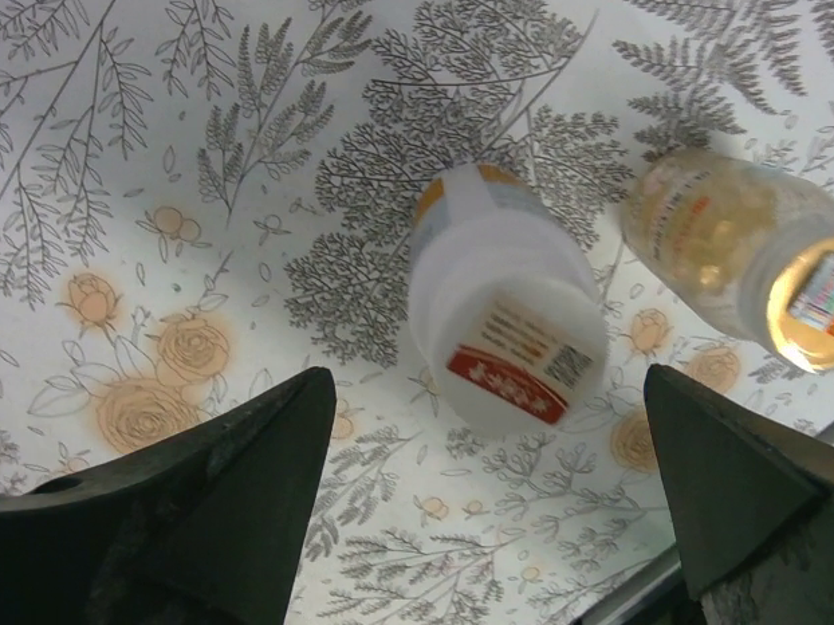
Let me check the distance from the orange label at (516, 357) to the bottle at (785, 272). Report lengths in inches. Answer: 2.8
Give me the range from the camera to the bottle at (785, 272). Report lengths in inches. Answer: 5.5
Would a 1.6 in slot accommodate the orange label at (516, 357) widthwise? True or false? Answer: true
